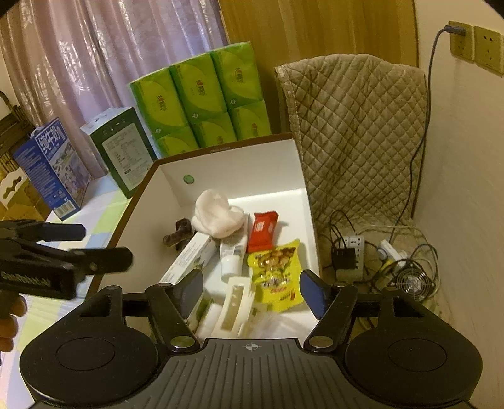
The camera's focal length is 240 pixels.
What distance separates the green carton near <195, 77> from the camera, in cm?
38.3 cm
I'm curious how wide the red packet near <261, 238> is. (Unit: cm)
3.3 cm
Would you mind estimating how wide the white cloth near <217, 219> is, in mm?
76 mm
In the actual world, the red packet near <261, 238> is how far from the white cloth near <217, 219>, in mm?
70 mm
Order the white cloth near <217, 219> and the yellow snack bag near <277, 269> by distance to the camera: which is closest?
The yellow snack bag
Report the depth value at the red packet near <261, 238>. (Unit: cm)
34.0 cm
